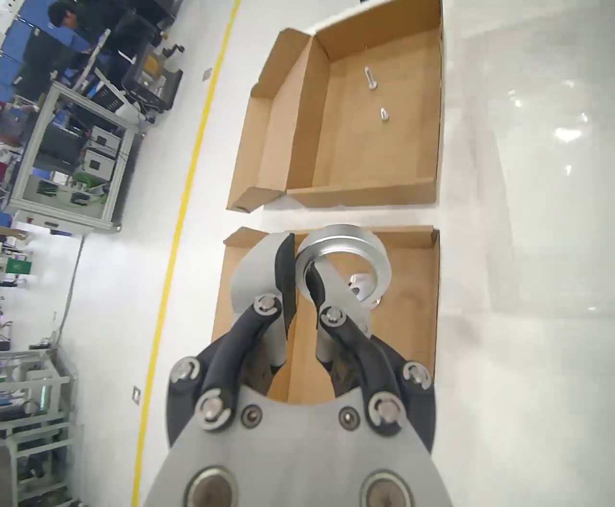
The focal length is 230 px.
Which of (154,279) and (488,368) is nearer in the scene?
(488,368)

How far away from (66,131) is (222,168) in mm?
2463

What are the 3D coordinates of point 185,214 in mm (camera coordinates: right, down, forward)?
(-954, -352, 1901)

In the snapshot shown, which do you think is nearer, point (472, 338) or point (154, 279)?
point (472, 338)

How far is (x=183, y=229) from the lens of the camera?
187.6 cm

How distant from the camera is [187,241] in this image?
182.1 cm

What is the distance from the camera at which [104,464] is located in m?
1.92

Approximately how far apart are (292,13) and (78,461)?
16.169 ft

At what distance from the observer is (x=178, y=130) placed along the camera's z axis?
2258 millimetres

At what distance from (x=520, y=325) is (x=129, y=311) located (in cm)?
268.0

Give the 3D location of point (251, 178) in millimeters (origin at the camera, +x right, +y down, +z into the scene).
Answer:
(-119, -190, 558)

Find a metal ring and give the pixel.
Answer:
(346, 235)

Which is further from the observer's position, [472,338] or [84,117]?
[84,117]

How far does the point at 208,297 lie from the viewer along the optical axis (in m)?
1.55

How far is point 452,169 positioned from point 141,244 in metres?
2.61

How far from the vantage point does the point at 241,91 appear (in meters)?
1.81

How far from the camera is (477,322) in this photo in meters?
0.26

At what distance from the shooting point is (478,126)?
0.979 feet
